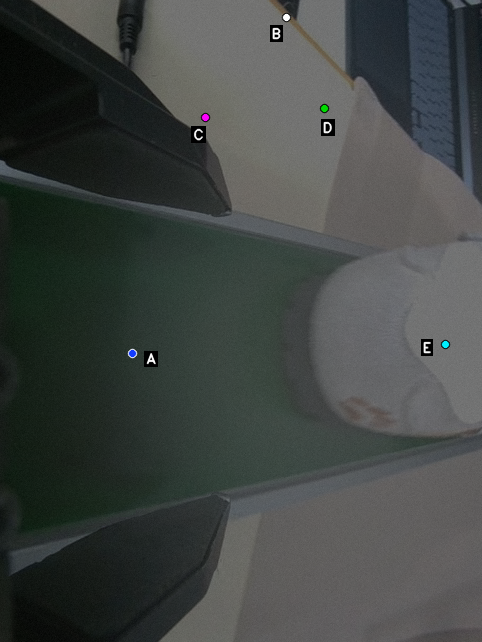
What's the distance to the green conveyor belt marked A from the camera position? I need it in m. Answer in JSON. {"value_m": 0.110}
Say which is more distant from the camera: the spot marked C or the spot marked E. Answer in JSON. {"value": "spot marked C"}
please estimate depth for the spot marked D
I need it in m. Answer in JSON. {"value_m": 0.257}
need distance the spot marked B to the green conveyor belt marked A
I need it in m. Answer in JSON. {"value_m": 0.234}
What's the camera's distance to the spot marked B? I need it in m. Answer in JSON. {"value_m": 0.239}
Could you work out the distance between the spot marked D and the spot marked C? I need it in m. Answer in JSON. {"value_m": 0.096}
